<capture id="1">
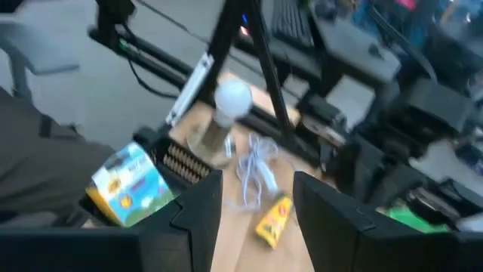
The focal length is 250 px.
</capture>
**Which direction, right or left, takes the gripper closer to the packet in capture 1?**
left

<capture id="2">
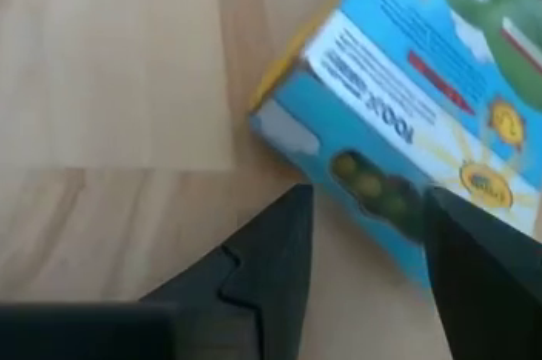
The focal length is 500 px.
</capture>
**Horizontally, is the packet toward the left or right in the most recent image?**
right

